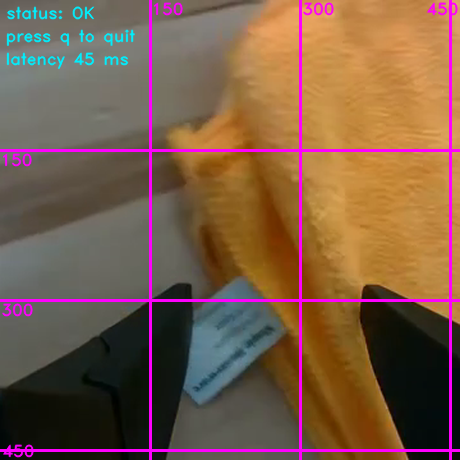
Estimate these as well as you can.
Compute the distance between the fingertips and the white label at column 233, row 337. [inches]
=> Distance from the claw tips to the white label at column 233, row 337 is estimated at 0.6 in.
